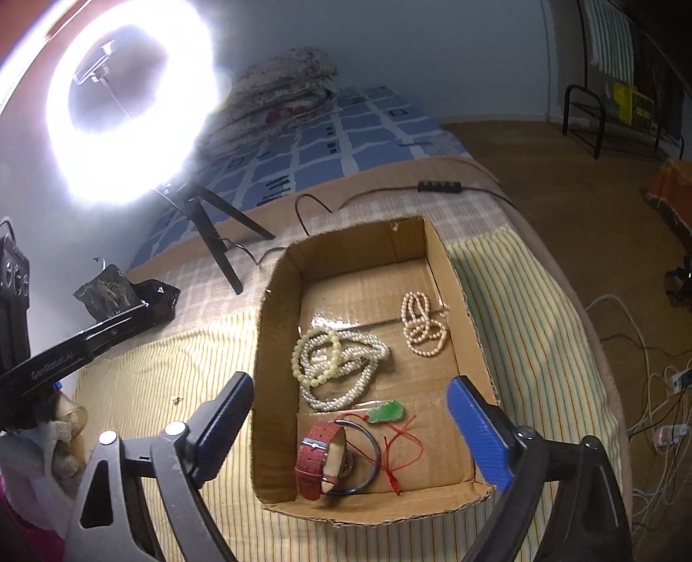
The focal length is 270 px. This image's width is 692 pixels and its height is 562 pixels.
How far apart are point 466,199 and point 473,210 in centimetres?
2.7

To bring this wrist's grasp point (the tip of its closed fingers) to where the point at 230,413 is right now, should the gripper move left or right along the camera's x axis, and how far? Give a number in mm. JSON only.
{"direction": "left", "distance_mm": 45}

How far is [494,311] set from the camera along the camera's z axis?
23.9 centimetres

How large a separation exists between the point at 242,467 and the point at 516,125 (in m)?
1.97

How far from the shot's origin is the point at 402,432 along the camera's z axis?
0.657 feet

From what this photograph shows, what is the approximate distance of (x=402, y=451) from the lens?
0.19 meters

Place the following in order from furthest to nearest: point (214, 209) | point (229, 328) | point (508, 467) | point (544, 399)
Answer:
point (214, 209), point (229, 328), point (544, 399), point (508, 467)

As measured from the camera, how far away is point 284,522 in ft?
0.59

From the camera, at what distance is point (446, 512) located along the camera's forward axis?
11.3cm

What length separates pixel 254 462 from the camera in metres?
0.17

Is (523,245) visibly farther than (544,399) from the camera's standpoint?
Yes

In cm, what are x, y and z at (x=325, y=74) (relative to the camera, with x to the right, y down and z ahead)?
(-8.2, -82.3, 70.7)

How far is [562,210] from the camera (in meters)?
0.71

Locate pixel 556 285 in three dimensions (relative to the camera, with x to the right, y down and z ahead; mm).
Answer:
(229, -17, 227)

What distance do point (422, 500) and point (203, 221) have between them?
1.320 ft

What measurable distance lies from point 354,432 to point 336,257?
0.621 ft

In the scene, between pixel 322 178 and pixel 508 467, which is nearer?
pixel 508 467

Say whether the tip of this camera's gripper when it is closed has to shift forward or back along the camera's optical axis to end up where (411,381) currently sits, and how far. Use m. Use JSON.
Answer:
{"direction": "forward", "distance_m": 0.098}

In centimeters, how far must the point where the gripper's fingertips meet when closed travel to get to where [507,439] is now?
8.1

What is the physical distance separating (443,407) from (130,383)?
47.7cm

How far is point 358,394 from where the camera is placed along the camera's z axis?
231 mm

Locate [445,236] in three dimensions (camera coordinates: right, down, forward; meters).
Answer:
(0.124, -0.082, 0.319)

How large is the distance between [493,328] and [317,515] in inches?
8.68

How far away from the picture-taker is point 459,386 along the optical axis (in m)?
0.10

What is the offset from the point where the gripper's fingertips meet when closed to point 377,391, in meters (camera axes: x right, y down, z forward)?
(0.025, 0.046, 0.103)

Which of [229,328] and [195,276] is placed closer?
[229,328]

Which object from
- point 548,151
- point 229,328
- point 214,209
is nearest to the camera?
point 229,328
